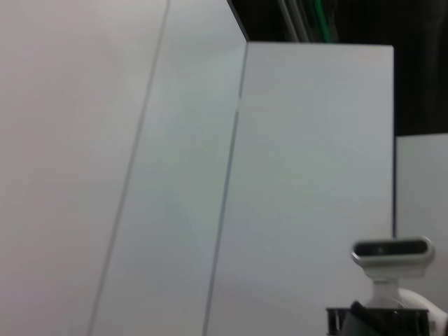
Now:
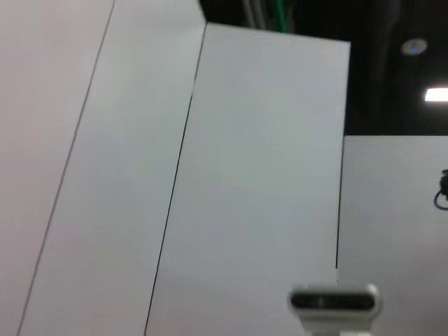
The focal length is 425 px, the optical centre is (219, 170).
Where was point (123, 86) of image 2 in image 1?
[173, 106]
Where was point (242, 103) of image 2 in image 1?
[287, 113]
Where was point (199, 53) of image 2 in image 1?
[243, 68]
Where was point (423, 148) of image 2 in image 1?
out of view
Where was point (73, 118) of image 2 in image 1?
[131, 140]
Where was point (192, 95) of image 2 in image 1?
[237, 109]
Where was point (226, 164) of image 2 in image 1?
[274, 173]
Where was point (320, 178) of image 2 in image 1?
[369, 184]
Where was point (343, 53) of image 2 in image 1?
[388, 57]
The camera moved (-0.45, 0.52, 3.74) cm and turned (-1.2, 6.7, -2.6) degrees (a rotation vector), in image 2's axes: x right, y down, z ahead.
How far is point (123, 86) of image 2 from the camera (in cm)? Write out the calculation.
Same point in image 1: (173, 106)
Lens distortion: small
Corrected for the turn = (173, 106) rotated by (1.2, -6.7, 2.6) degrees = (125, 92)
Parallax in y = 92 - 86 = 6 px, too small to triangulate
Depth by eye: about 76.8 cm
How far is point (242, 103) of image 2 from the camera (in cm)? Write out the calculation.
Same point in image 1: (287, 113)
Lens distortion: small
Corrected for the turn = (287, 113) rotated by (1.2, -6.7, 2.6) degrees = (240, 107)
Parallax in y = 107 - 103 = 4 px, too small to triangulate
Depth by eye: about 109.0 cm
